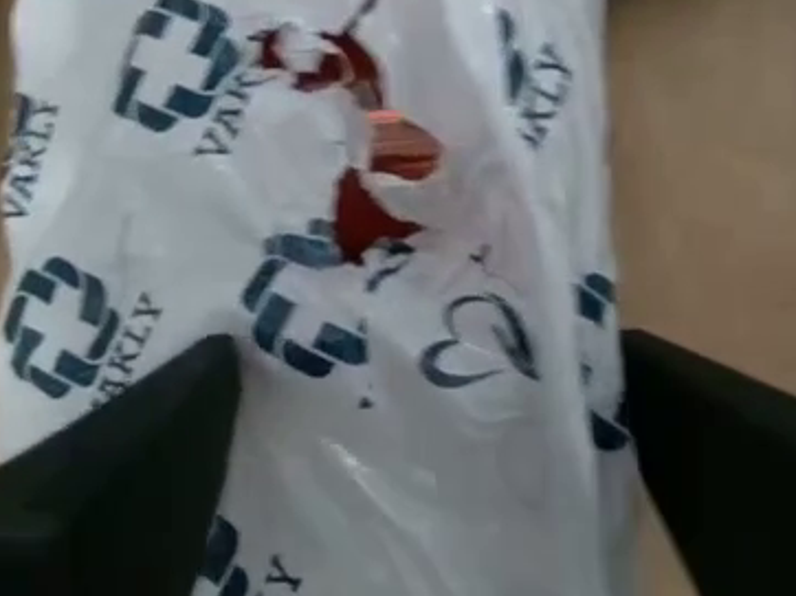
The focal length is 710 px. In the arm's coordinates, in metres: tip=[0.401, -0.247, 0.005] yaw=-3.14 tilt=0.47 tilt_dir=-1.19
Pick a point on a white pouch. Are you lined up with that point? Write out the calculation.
White pouch: pixel (328, 247)
Spot straight below the gripper: (418, 355)
Error right in the picture ≈ -0.012 m
Error up in the picture ≈ 0.016 m
Picture right, in the arm's axes = (cos(yaw), sin(yaw)) = (cos(-3.14), sin(-3.14)) = (-1.000, -0.002)
Picture up, in the arm's axes = (-sin(yaw), cos(yaw)) = (0.002, -1.000)
Move = error right × picture right + error up × picture up = -0.012 × (-1.000, -0.002) + 0.016 × (0.002, -1.000) = (0.012, -0.016) m
Target = tip + move = (0.401, -0.247) + (0.012, -0.016) = (0.413, -0.263) m
Length of the move = √(0.012² + (-0.016)²) = 0.02000 m
Lined up (within 0.02 m)? 0.02000 ≥ 0.02, so no
